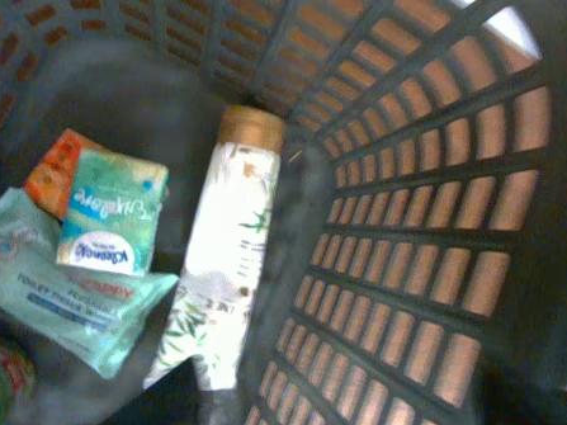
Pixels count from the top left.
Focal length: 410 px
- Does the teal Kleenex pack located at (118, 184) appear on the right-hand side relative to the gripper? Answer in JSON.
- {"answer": false}
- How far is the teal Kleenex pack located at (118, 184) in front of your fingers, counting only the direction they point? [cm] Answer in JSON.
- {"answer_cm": 17}
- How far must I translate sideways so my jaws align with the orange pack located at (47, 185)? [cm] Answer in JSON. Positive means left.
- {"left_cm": 19}
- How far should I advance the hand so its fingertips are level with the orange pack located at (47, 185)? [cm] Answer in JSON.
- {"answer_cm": 18}
